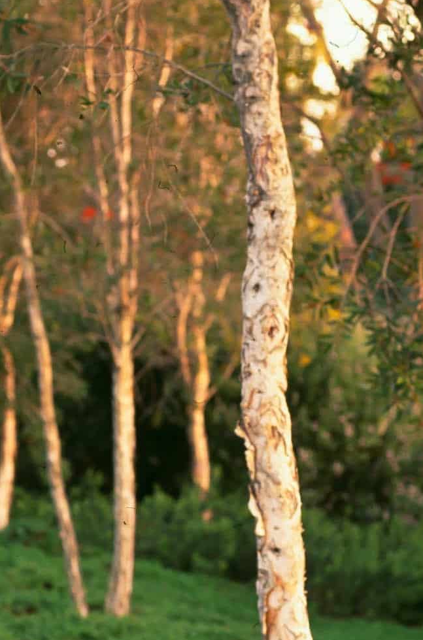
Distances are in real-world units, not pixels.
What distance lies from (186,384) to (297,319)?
73.0 inches

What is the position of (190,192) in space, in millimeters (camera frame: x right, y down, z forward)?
(-206, -1270, 12425)

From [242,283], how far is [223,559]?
9746 mm

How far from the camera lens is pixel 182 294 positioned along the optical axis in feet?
42.4

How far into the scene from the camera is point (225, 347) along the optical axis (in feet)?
48.9

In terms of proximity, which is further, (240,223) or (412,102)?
(240,223)

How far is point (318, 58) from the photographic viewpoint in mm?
12421

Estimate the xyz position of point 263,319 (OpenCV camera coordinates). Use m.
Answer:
(0.17, 0.00, 3.93)

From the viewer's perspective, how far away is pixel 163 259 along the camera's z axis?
11872mm

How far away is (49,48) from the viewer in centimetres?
463

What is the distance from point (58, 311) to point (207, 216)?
2550mm

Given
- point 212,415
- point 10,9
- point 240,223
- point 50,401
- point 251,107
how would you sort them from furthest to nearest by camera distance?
point 212,415, point 240,223, point 50,401, point 10,9, point 251,107

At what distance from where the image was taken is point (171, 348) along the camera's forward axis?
47.7 ft

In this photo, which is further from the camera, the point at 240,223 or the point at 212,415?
the point at 212,415

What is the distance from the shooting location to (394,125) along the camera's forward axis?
21.2 ft

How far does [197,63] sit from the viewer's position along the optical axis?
808 centimetres

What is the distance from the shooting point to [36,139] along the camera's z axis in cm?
382

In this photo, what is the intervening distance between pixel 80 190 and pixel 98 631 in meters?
5.47

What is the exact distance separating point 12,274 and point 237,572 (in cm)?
418

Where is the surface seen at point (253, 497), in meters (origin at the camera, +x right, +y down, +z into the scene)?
(0.13, 0.56, 3.85)

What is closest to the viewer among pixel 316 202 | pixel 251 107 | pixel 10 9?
pixel 251 107

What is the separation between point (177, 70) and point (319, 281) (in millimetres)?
1924

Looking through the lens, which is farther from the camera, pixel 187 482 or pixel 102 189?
pixel 187 482
